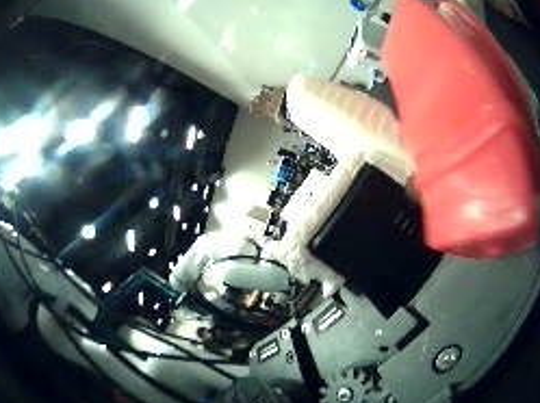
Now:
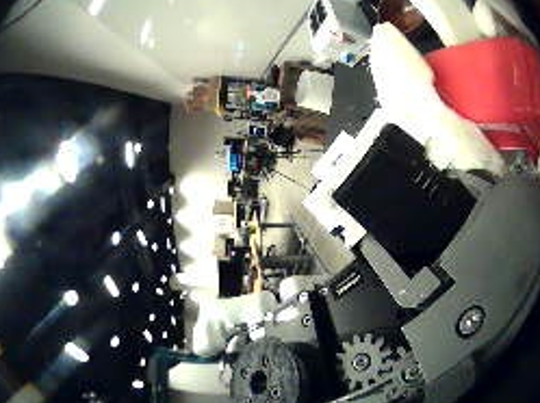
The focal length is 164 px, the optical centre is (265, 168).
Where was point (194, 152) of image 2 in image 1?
[249, 155]
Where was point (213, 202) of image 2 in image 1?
[251, 206]
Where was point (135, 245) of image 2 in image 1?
[167, 217]
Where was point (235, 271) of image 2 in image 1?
hidden
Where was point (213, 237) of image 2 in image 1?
[241, 237]
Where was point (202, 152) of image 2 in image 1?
[257, 157]
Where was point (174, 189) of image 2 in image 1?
[220, 182]
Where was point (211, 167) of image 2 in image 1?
[261, 173]
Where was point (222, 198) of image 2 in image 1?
[261, 204]
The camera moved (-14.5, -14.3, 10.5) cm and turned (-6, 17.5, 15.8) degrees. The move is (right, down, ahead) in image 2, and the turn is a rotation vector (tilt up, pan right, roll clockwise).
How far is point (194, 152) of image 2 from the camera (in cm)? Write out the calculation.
In image 1: (249, 155)
Lens distortion: small
Corrected for the turn = (249, 155) rotated by (6, -17.5, -15.8) degrees = (189, 148)
Parallax in x = 189 - 194 = -5 px, too small to triangulate
Depth by eye ≈ 605.1 cm
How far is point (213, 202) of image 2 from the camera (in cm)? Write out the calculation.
In image 1: (251, 206)
Lens distortion: small
Corrected for the turn = (251, 206) rotated by (6, -17.5, -15.8) degrees = (208, 200)
Parallax in x = 208 - 213 = -5 px, too small to triangulate
Depth by eye ≈ 625.5 cm
